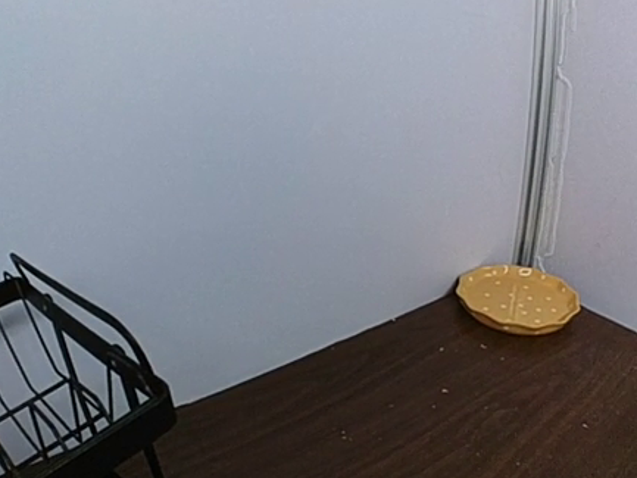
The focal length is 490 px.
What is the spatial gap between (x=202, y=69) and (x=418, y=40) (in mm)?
286

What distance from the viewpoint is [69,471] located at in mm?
158

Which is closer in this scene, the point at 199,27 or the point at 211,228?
the point at 199,27

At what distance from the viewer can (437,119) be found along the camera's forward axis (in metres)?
0.648

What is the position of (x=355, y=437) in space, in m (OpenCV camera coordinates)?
(0.037, 0.207, 0.488)

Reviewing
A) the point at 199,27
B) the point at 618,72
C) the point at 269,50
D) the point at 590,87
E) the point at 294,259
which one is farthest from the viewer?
the point at 590,87

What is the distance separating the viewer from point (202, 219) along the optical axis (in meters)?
0.506

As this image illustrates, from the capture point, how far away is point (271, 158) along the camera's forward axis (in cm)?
53.0

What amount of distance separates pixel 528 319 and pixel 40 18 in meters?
0.700

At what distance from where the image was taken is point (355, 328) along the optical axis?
0.676 meters

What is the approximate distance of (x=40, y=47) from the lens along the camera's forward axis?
368 mm

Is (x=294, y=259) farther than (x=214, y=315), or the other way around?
(x=294, y=259)

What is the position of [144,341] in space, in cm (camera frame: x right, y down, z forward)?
(-18.8, 10.8, 50.4)

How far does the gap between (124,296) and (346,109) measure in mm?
321

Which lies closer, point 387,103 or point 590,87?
point 387,103

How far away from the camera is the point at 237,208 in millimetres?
525

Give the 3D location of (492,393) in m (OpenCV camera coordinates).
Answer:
(0.204, 0.180, 0.538)

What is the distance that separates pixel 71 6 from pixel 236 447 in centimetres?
45.6

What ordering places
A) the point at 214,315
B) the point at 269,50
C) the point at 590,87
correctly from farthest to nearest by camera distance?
the point at 590,87, the point at 214,315, the point at 269,50

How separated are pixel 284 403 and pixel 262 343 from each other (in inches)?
3.28

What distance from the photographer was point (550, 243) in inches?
31.88

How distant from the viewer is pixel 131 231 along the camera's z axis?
0.465m

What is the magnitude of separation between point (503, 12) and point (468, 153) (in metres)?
0.229
